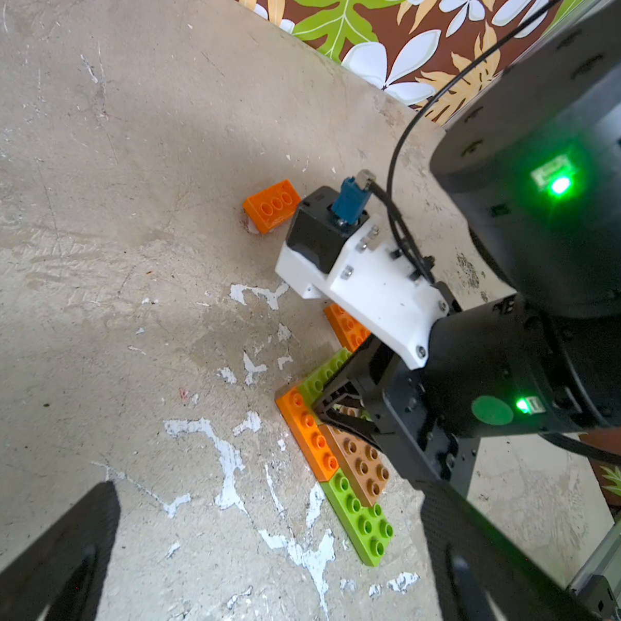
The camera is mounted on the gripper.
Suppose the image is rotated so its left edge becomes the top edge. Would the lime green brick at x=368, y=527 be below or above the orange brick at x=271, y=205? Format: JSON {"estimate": "below"}
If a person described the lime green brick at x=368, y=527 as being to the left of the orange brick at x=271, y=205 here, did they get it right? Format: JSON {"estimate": "no"}
